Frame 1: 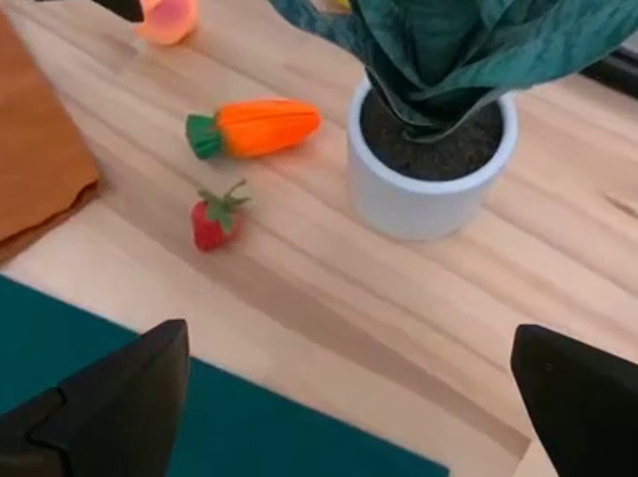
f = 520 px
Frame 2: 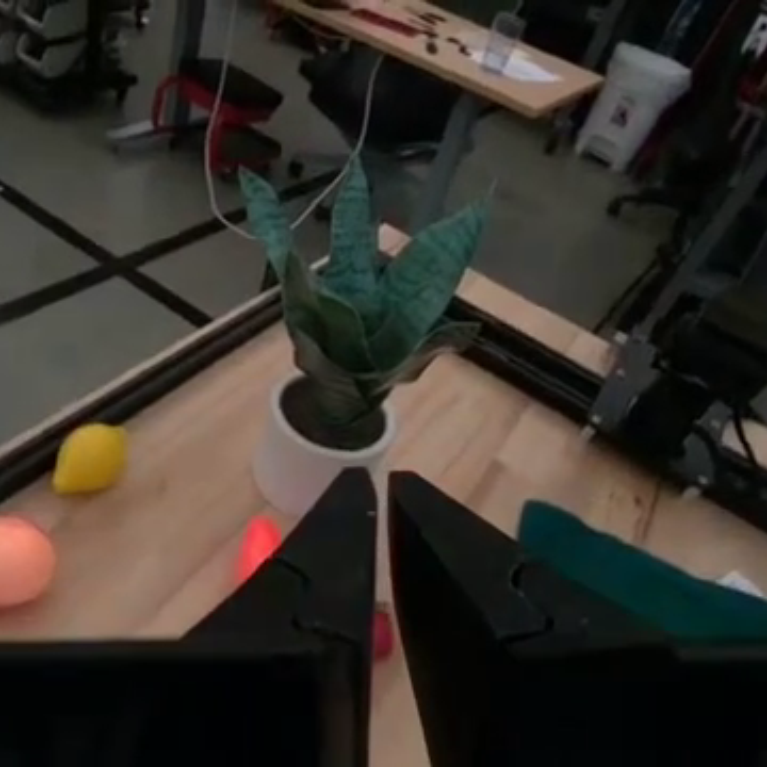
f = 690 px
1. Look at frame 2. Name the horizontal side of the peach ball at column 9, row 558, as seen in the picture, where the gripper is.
right
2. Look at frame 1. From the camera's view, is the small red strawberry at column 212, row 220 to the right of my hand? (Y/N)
N
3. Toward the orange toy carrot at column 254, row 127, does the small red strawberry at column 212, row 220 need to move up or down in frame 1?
up
